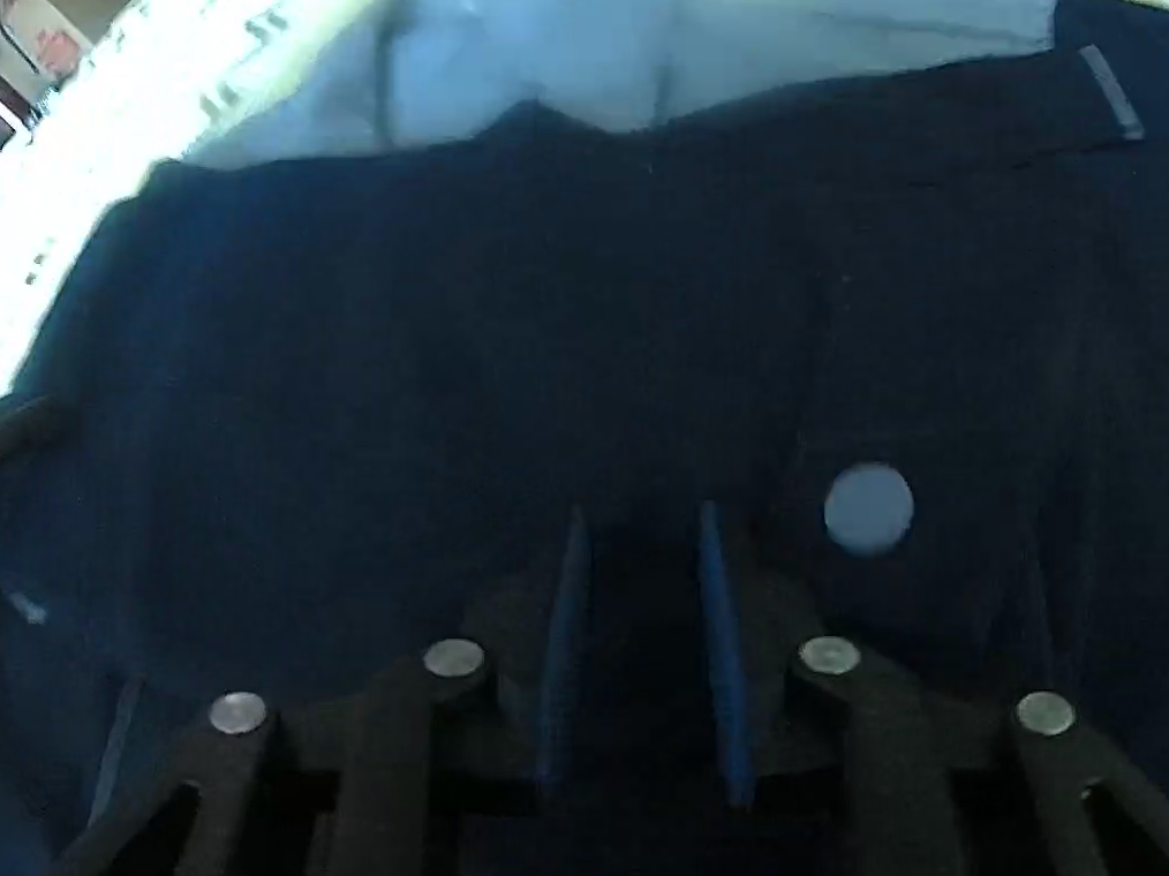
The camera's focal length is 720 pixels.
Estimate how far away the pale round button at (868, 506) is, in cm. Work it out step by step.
Physical size ≈ 1.7 cm
Edge pixels: (868, 463), (868, 557)
Size in pixels = 557 − 463 = 94 px
Distance from the camera = focal length × physical size / size in pixels = 720 × 1.7 / 94 = 13.0 cm
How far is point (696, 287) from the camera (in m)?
0.152
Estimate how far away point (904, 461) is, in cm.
12.4
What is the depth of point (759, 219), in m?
0.156
